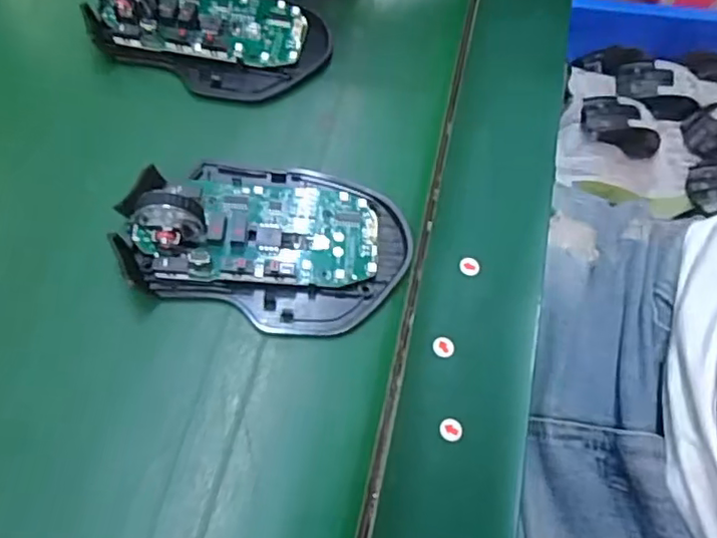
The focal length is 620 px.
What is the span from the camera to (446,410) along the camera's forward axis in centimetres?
23.5

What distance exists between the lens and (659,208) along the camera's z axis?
0.757m

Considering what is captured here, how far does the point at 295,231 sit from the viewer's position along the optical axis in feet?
0.842

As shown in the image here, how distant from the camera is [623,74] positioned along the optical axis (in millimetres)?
802

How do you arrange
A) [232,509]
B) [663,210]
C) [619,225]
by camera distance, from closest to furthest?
[232,509], [619,225], [663,210]

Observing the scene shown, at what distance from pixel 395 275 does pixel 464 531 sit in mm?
100

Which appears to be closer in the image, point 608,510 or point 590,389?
point 608,510

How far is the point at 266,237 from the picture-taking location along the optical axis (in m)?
0.252

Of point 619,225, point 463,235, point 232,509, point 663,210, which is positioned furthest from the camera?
point 663,210

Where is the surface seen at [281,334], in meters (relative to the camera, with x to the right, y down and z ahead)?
(-0.031, 0.026, 0.242)

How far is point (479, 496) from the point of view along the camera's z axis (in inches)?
8.82

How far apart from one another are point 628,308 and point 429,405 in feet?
0.794

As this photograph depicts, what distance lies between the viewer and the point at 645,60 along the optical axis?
836mm

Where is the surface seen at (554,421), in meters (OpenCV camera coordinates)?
(0.125, 0.098, 0.402)

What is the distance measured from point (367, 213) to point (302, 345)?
6.3 centimetres

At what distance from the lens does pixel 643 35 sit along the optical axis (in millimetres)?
835

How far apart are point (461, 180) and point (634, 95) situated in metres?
0.614

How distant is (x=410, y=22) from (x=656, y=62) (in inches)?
23.65

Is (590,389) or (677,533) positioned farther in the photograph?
(590,389)

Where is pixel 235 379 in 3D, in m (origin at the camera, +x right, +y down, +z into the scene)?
(-0.047, 0.042, 0.234)

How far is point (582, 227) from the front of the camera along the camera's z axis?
44.8 cm

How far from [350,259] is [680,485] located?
0.827ft

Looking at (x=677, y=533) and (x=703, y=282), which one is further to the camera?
(x=703, y=282)
